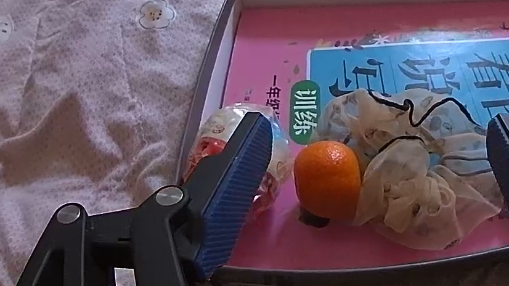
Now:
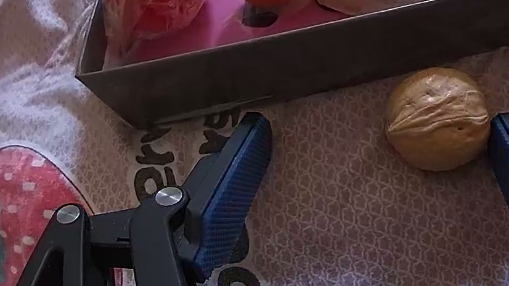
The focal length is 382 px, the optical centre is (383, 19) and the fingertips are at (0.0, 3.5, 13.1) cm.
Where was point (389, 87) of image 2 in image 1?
out of view
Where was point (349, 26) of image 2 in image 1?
[393, 270]
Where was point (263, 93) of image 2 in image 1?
[317, 285]
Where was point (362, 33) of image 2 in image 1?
[401, 272]
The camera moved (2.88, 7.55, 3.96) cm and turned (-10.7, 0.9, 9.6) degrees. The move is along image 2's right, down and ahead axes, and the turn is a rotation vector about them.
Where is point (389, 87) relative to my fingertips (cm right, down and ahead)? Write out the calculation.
Same point in image 1: out of view, so can't triangulate
Depth by eye ≈ 13.6 cm
Right of the camera = (x − centre x) × depth / focal length = (389 − 383) × 13.6 / 382 = 0.2 cm
Down from the camera = (y − centre y) × depth / focal length = (87 − 19) × 13.6 / 382 = 2.4 cm
From the fingertips = (right, down, depth) − fingertips = (0.2, 2.4, 13.6) − (0.0, 3.5, 13.1) = (0.2, -1.1, 0.5) cm
Would the fingertips close on that exact spot? maybe
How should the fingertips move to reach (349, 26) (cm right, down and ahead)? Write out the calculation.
Same point in image 1: (393, 270)
Lens distortion: too large to triangulate
Depth by eye ≈ 11.5 cm
Right of the camera = (x − centre x) × depth / focal length = (349 − 383) × 11.5 / 382 = -1.0 cm
Down from the camera = (y − centre y) × depth / focal length = (26 − 19) × 11.5 / 382 = 0.2 cm
From the fingertips = (right, down, depth) − fingertips = (-1.0, 0.2, 11.5) − (0.0, 3.5, 13.1) = (-1.0, -3.3, -1.6) cm
Would the fingertips close on that exact spot? no
